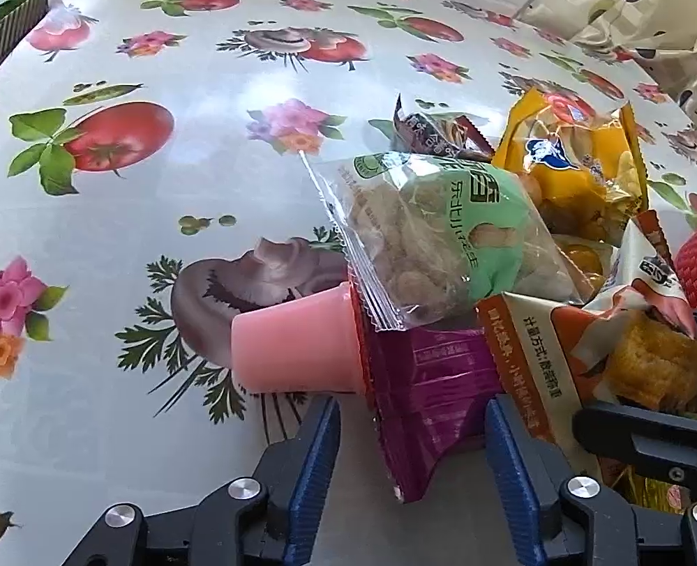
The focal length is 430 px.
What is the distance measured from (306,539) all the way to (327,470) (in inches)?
0.96

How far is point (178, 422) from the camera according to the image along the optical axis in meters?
0.13

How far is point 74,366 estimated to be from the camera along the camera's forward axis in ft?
0.44

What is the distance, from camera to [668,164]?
1.121 feet

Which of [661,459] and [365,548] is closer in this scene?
[661,459]

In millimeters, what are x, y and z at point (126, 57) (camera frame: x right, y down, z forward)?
(-175, -170, 263)

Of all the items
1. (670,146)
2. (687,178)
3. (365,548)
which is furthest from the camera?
(670,146)

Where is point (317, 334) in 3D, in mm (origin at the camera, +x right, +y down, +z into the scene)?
(-9, 15, 123)

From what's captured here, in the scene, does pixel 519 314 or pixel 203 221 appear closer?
pixel 519 314

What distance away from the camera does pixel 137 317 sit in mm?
150

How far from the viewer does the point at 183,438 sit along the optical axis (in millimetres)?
128

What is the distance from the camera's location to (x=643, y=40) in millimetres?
505

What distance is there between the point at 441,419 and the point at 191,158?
0.17 meters

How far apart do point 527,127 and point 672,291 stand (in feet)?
0.44

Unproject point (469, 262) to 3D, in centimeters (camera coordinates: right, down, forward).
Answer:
(4.2, -0.7, 14.5)

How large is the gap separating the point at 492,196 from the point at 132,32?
1.112 feet

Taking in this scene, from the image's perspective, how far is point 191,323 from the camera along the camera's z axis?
0.15 m

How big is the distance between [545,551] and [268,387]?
0.312ft

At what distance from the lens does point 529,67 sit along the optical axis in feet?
1.30

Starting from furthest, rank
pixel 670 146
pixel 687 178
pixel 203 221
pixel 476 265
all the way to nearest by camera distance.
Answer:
pixel 670 146 > pixel 687 178 > pixel 203 221 > pixel 476 265

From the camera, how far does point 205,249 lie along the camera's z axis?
174 mm

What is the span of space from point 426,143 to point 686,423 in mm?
167

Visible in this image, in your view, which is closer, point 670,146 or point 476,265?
point 476,265
